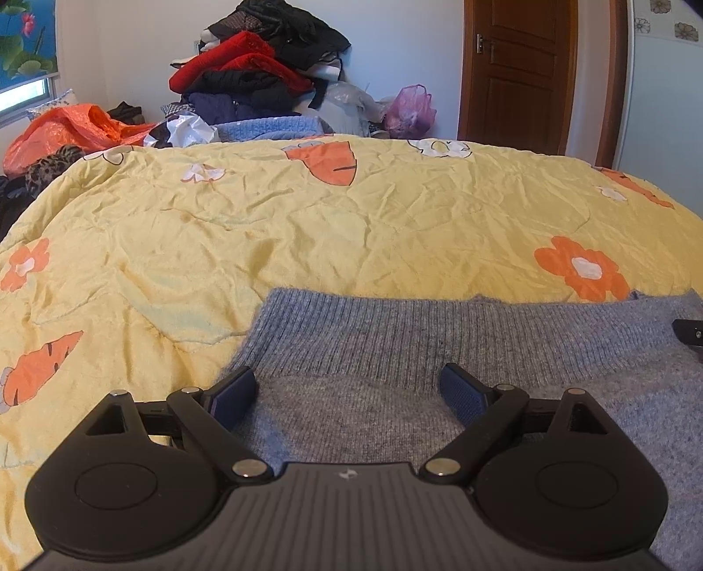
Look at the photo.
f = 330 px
What depth does the camera see the surface at (154, 74) at? Answer in a sentence.
Answer: From the viewpoint of this photo, the surface at (154, 74) is 65.6 inches away.
Let me check the distance from the surface at (139, 63) to the surface at (604, 156). Answer in a sentence.
Answer: A straight line from the surface at (139, 63) to the surface at (604, 156) would be 112.8 inches long.
How far does the camera sit from the surface at (189, 38)? Answer in a sentence.
Answer: The distance from the camera to the surface at (189, 38) comes out to 60.4 inches.
What is the depth value of the surface at (604, 156)? Answer in a sentence.
Answer: The distance between the lens and the surface at (604, 156) is 38.0 inches.
Tell which is farther away: the surface at (443, 454) or the surface at (167, 180). Answer in a sentence.
Answer: Depth comparison of the surface at (443, 454) and the surface at (167, 180): the farther is the surface at (167, 180).
How far off is the surface at (443, 454) from the surface at (396, 259)? Answer in a sentence.
Answer: Measured in 3D, the distance from the surface at (396, 259) to the surface at (443, 454) is 7.2 inches.
Give me the range from the camera to the surface at (139, 63). Answer in a sentence.
Answer: Measured from the camera, the surface at (139, 63) is 62.5 inches away.
From the viewpoint of this shot, is the surface at (396, 259) under 20 inches away?
Answer: Yes
